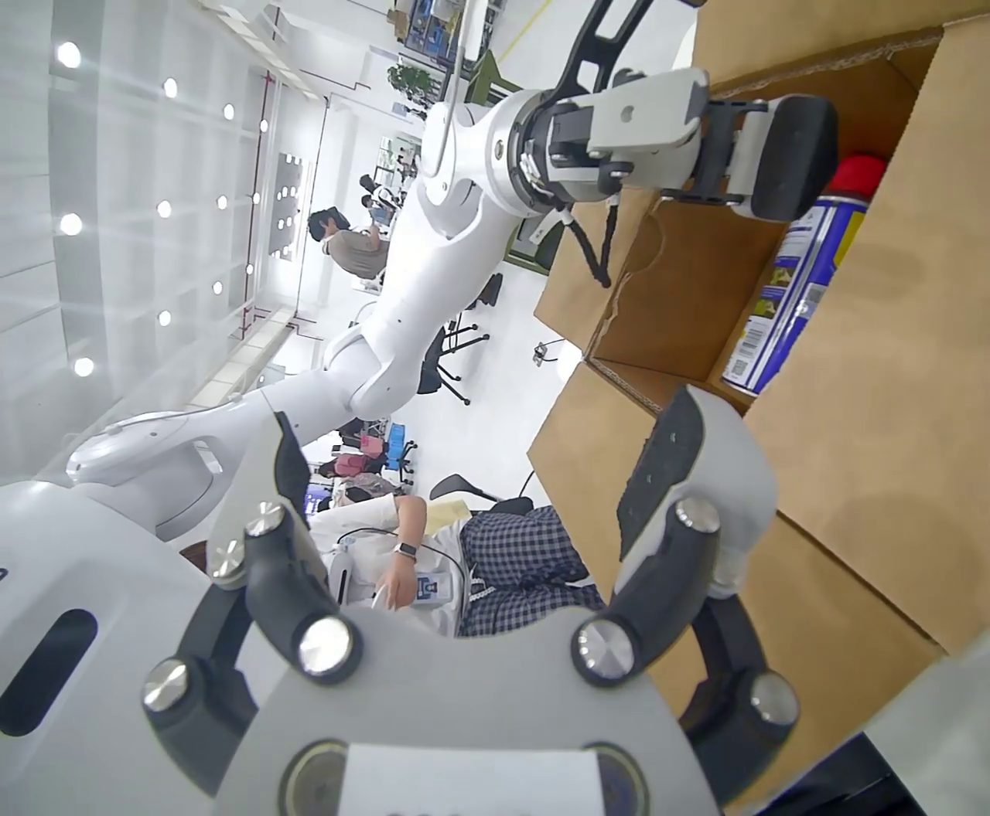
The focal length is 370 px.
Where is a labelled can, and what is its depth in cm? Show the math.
Position in the image: (816, 242)
Endpoints: (739, 390), (840, 196)
Apparent span = √((840 − 739)² + (390 − 196)²) = 219 px
Real span ≈ 15.5 cm
Distance from the camera = focal length × real span / apparent span = 370 × 15.5 / 219 = 26.2 cm
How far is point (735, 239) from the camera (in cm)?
33.8
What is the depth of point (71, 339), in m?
3.537
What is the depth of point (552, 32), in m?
2.907
